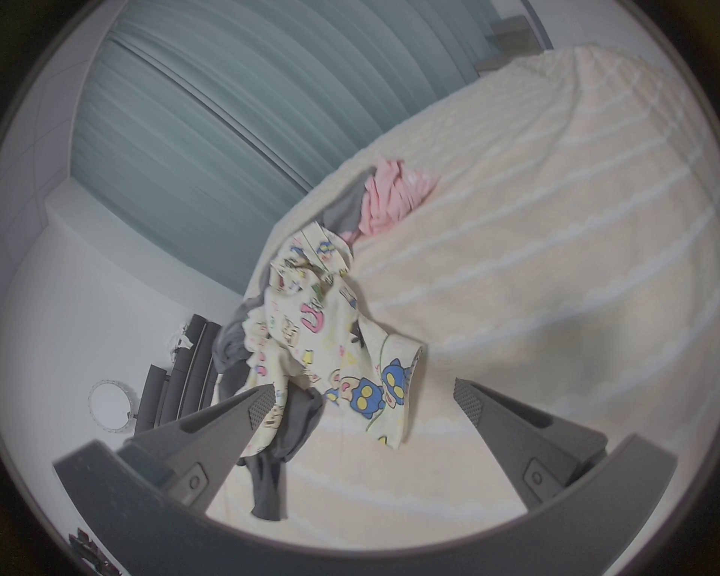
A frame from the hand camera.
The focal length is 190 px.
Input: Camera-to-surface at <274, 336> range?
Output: 298 mm
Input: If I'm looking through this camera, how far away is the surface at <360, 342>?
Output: 232 mm
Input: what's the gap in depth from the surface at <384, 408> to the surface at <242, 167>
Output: 878 mm
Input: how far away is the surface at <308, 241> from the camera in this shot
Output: 387 mm
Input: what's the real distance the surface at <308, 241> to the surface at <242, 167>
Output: 1206 mm
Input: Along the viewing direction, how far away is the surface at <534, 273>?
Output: 154 mm
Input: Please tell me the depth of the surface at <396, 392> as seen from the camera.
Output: 170 mm
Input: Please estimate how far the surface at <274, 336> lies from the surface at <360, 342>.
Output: 155 mm
